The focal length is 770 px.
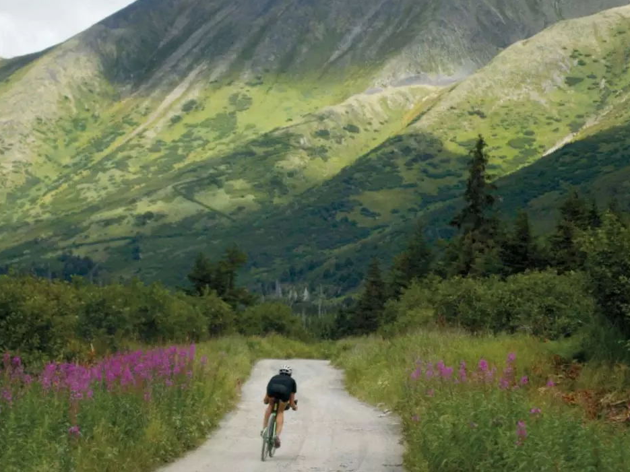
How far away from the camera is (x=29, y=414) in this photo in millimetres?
11415

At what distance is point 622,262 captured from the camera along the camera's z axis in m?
17.8

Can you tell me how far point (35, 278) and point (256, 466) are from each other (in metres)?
17.0

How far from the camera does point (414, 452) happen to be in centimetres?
1392

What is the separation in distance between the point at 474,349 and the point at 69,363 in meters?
10.4

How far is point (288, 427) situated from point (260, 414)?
2.16 m

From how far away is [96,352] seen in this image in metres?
24.4

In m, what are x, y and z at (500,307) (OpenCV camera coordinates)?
(8.02, 3.09, 33.74)

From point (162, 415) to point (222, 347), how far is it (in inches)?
961

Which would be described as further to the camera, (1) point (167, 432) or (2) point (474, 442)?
(1) point (167, 432)

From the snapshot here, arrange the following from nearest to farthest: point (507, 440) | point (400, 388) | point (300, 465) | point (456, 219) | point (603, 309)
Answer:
point (507, 440), point (300, 465), point (603, 309), point (400, 388), point (456, 219)

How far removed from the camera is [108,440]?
12309 millimetres

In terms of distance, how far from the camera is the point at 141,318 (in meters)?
46.6

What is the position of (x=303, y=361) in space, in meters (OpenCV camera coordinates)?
(-0.72, 7.75, 47.85)

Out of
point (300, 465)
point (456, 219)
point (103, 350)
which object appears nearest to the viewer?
point (300, 465)

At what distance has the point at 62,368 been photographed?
14292 mm

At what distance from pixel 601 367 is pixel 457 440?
5.41 m

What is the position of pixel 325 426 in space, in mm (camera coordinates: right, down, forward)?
(257, 4600, 18694)

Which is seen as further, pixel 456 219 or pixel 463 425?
pixel 456 219

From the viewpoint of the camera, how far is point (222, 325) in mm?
79221

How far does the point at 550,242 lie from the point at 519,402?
52.2 meters

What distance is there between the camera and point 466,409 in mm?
13553

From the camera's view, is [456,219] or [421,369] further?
[456,219]
